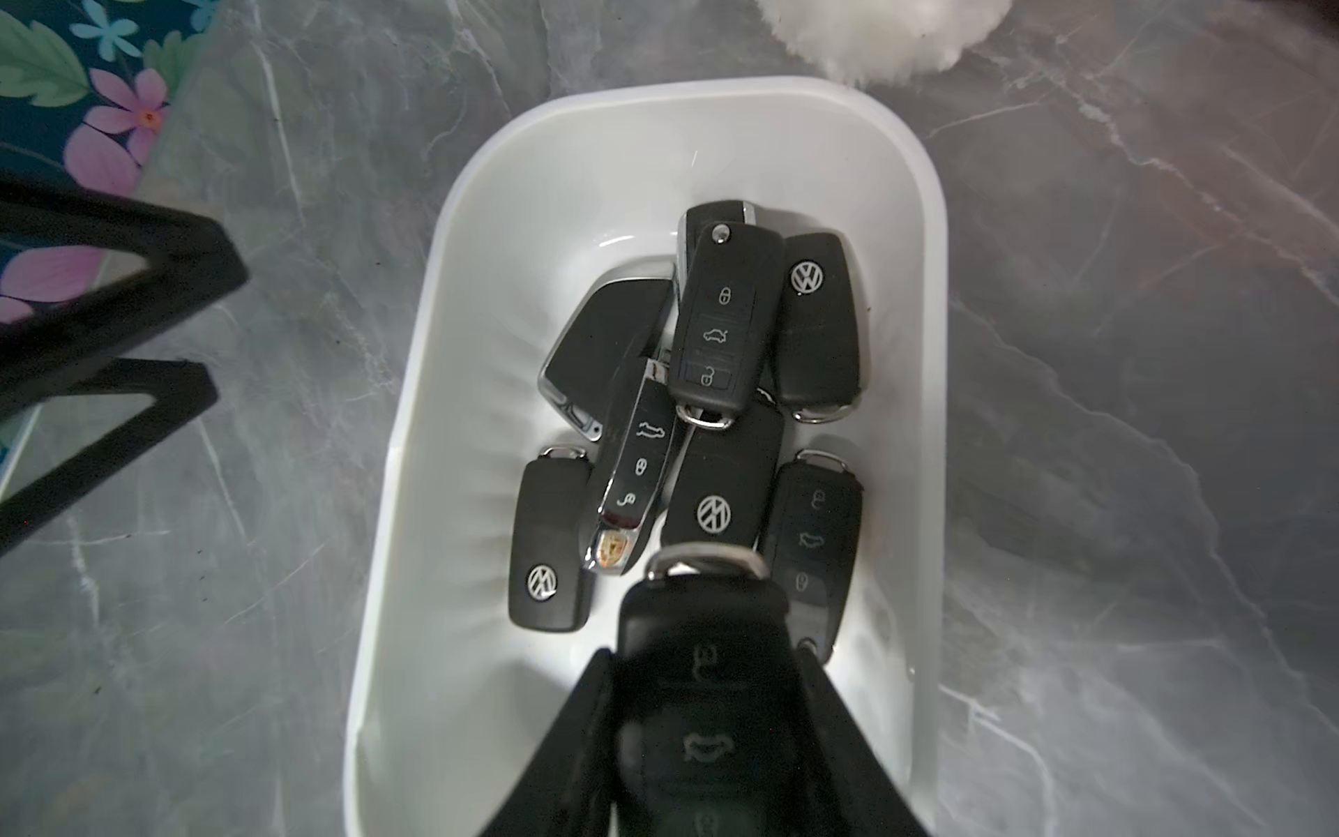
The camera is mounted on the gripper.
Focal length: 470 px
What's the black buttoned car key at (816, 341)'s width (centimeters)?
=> about 3.0 centimeters
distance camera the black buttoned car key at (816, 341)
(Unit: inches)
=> about 6.9 inches
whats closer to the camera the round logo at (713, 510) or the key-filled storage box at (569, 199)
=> the round logo
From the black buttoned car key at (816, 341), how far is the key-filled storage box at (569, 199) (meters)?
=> about 0.114 meters
